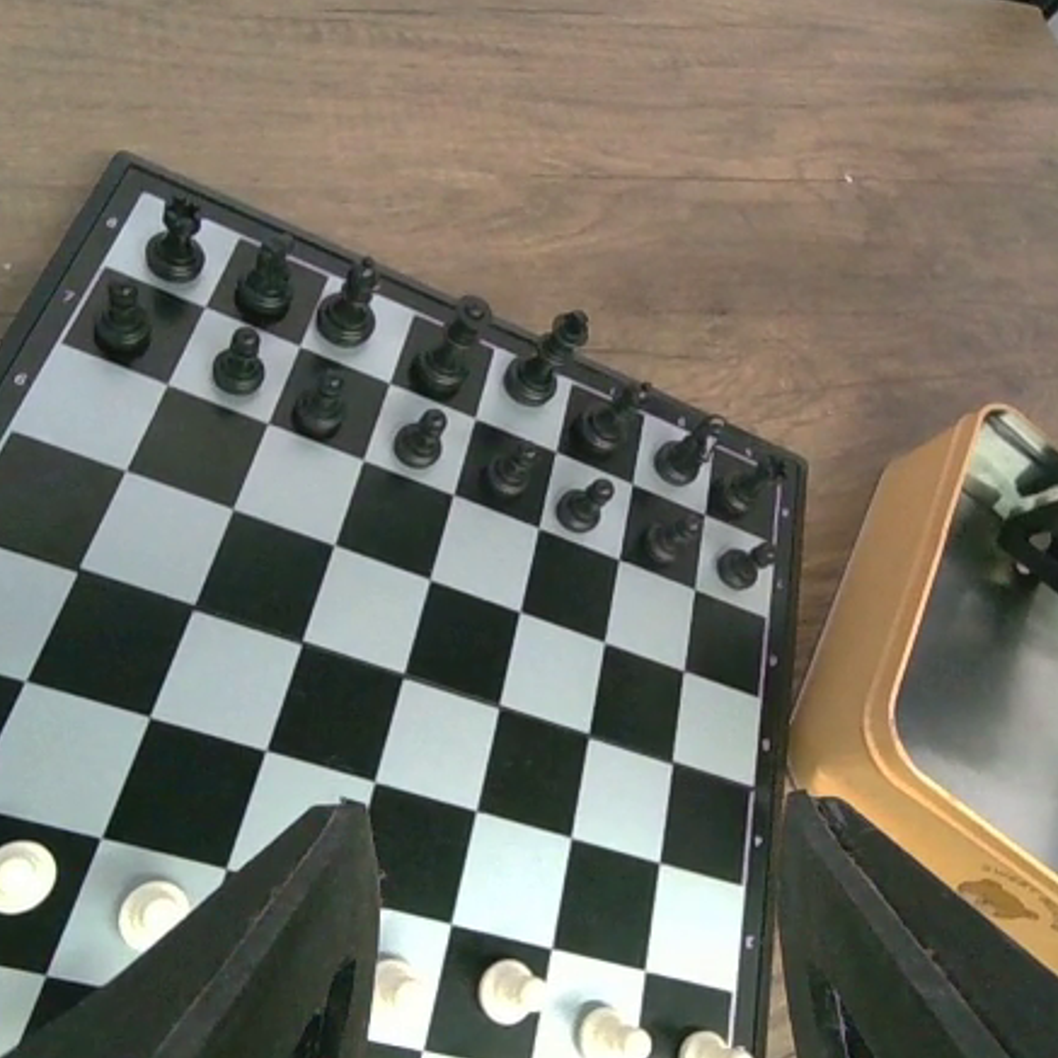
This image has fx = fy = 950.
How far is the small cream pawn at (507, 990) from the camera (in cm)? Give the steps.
Actual size ≈ 1.6 cm
Edges: (487, 970), (530, 1013)
Apparent size = √((530 − 487)² + (1013 − 970)²) = 61 px
Depth = focal length × actual size / apparent size = 950 × 1.6 / 61 = 24.9 cm
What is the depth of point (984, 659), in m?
0.416
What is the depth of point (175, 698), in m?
0.255
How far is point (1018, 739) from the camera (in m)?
0.408
